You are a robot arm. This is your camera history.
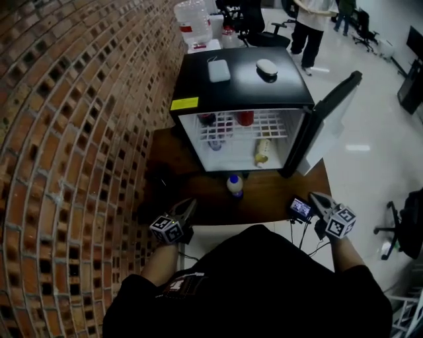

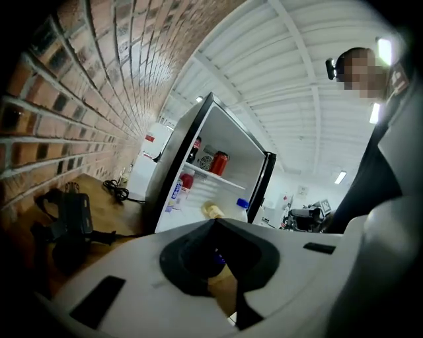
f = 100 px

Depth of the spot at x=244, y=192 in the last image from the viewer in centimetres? 50.8
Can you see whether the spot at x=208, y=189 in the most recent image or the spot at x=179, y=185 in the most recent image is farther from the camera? spot at x=208, y=189 in the most recent image
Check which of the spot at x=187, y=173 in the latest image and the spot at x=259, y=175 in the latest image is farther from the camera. spot at x=259, y=175 in the latest image
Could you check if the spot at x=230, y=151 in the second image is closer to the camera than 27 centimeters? no
